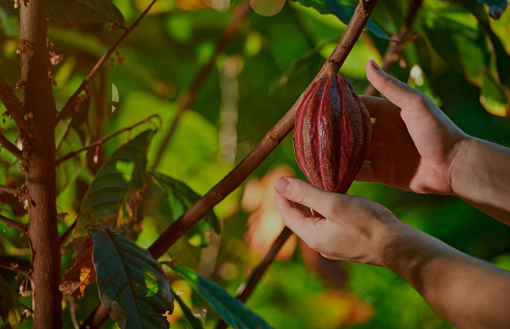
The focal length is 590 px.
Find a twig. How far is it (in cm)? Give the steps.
Pixel: (104, 140)
Opposite edges: (55, 162), (158, 115)
Apparent span = sqrt((158 - 55)^2 + (162 - 115)^2) = 113 px
Real span: about 15.7 cm
Depth = focal length * real span / apparent span = 590 * 15.7 / 113 = 82.0 cm
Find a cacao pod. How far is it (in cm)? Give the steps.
Pixel: (331, 134)
Opposite edges: (330, 191), (333, 75)
Apparent span = sqrt((333 - 330)^2 + (191 - 75)^2) = 116 px
Real span: about 13.8 cm
Depth = focal length * real span / apparent span = 590 * 13.8 / 116 = 70.2 cm
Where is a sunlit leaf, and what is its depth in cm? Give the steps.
Pixel: (108, 204)
Opposite edges: (66, 292), (145, 131)
Apparent span = sqrt((145 - 66)^2 + (292 - 131)^2) = 179 px
Real span: about 25.1 cm
Depth = focal length * real span / apparent span = 590 * 25.1 / 179 = 82.7 cm
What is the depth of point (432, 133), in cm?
85.8
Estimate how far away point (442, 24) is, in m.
1.077
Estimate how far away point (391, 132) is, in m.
0.956
